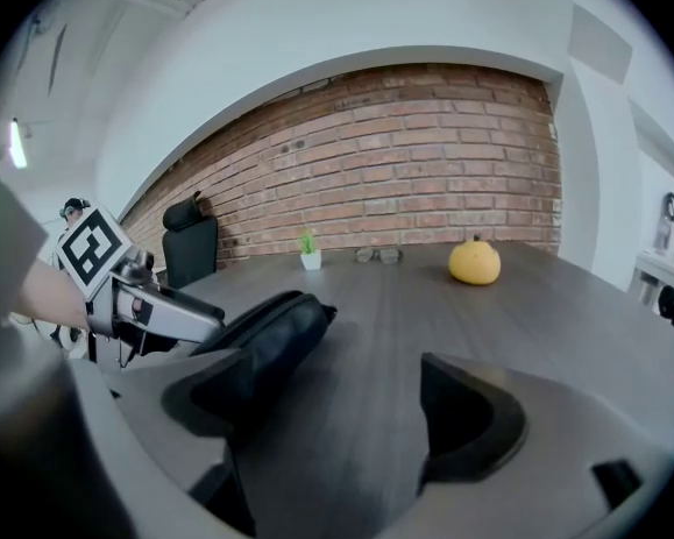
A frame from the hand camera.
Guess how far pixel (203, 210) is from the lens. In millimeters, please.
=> 840 millimeters.
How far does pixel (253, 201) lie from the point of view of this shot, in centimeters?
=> 73.5 centimeters.
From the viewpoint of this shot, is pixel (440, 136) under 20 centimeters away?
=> No.
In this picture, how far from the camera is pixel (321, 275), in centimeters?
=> 43.7 centimeters.
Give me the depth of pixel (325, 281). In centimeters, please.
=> 40.1 centimeters.
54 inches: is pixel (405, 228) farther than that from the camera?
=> No.
